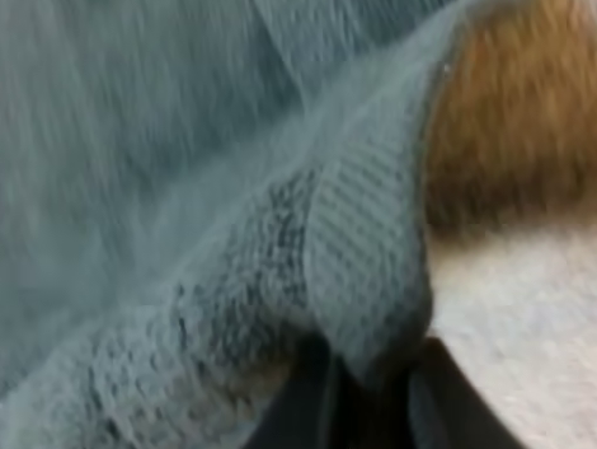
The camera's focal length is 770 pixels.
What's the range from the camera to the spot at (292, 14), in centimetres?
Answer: 21.4 centimetres
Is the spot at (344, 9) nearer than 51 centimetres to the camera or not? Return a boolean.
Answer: true
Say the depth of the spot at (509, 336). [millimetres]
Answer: 201 millimetres
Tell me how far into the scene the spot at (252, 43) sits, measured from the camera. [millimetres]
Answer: 231 millimetres
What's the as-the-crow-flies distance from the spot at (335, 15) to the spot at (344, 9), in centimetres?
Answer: 0.3 centimetres
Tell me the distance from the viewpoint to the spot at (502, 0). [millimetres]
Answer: 184 millimetres
